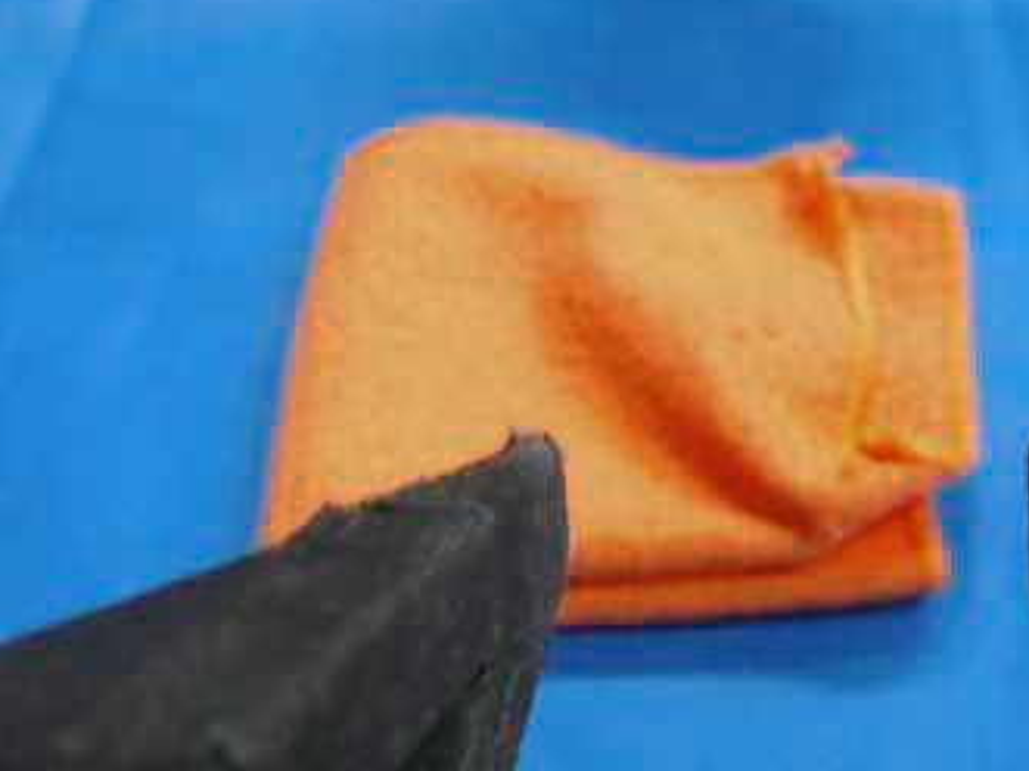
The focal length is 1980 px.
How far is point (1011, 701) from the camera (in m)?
0.399
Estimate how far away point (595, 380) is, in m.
0.445
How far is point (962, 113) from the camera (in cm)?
55.7
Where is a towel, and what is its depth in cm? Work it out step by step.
Pixel: (735, 340)
Endpoints: (289, 359), (975, 396)
Span in the image = √((975 − 289)² + (396 − 359)²) = 687 px
Real span ≈ 15.6 cm
Depth = focal length × real span ÷ span in the image = 1980 × 15.6 ÷ 687 = 45.0 cm
